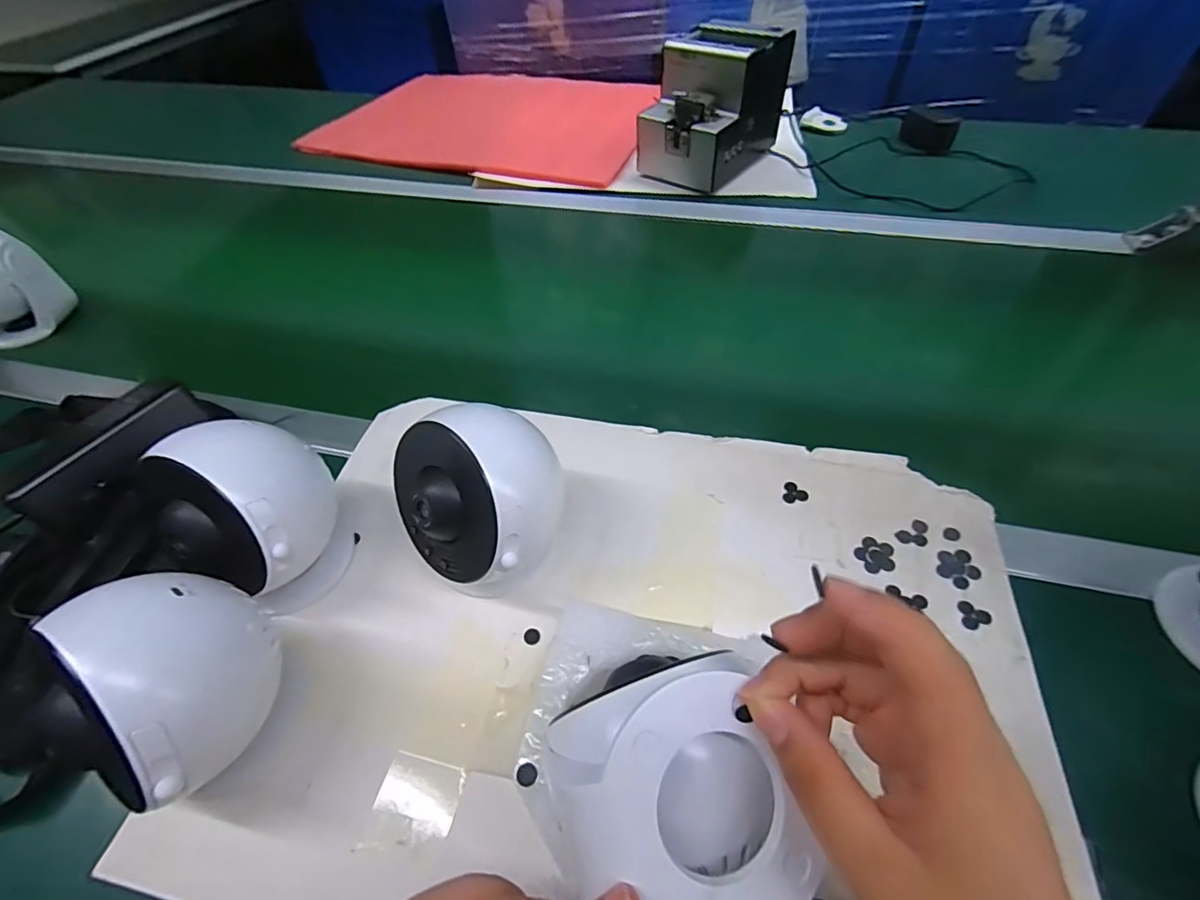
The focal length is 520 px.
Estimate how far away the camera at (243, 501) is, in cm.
32.5
